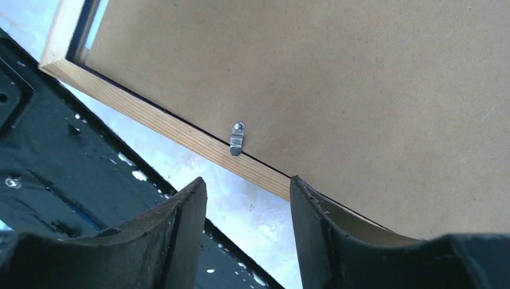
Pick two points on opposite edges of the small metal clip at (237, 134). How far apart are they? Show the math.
True size ≈ 2.3 cm
Edges: (234, 156), (239, 121)
Size in the image = √((239 − 234)² + (156 − 121)²) = 35 px
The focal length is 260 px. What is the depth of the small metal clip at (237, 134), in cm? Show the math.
Depth = focal length × true size ÷ size in the image = 260 × 2.3 ÷ 35 = 17.1 cm
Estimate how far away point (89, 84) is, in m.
0.171
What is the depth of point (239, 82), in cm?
16.9
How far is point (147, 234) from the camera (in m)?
0.070
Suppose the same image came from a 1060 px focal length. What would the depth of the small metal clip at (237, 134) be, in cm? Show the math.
Depth = focal length × true size ÷ size in the image = 1060 × 2.3 ÷ 35 = 69.7 cm
